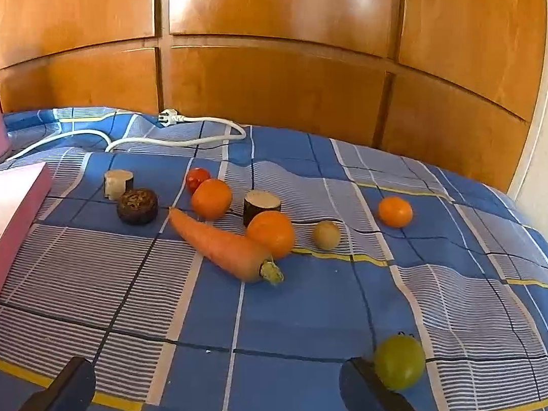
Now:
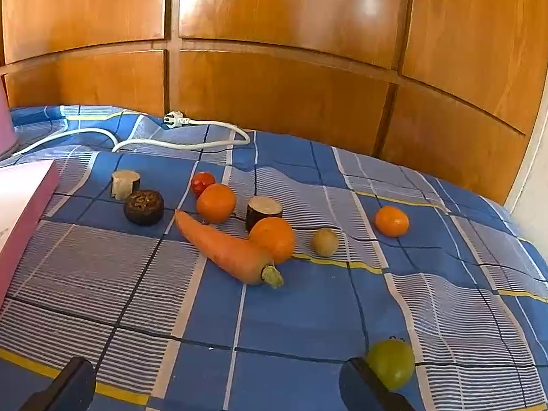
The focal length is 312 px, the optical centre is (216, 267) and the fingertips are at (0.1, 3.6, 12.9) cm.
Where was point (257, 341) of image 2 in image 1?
[256, 342]
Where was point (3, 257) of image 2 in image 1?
out of view
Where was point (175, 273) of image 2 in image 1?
[170, 273]
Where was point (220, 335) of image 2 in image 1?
[218, 337]
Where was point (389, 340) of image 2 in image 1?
[397, 336]
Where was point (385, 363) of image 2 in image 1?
[394, 360]
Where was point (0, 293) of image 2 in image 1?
out of view
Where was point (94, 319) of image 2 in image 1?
[87, 324]
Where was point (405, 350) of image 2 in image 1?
[415, 346]
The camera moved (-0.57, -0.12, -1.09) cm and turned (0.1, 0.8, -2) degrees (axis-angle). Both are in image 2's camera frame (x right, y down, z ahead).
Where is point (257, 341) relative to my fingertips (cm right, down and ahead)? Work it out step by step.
In image 1: (256, 342)
Lens distortion: small
Corrected for the turn = (256, 342) rotated by (-0.1, -0.8, 2) degrees = (249, 344)
Disparity in x = 249 − 257 = -8 px, too small to triangulate
Depth ≈ 19.7 cm
Right of the camera = (x − centre x) × depth / focal length = (257 − 216) × 19.7 / 312 = 2.6 cm
Down from the camera = (y − centre y) × depth / focal length = (341 − 267) × 19.7 / 312 = 4.7 cm
From the fingertips = (right, down, depth) − fingertips = (2.6, 4.7, 19.7) − (0.1, 3.6, 12.9) = (2.5, 1.1, 6.8) cm
Is that point where the fingertips would close? no
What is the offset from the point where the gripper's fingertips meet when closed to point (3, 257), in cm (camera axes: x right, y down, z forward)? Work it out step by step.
In image 1: out of view, so can't triangulate
Depth ≈ 19.9 cm
Right of the camera ≈ -16.3 cm
Down from the camera ≈ -0.8 cm
From the fingertips = (right, down, depth) − fingertips = (-16.3, -0.8, 19.9) − (0.1, 3.6, 12.9) = (-16.4, -4.4, 7.0) cm
Is that point where the fingertips would close? no
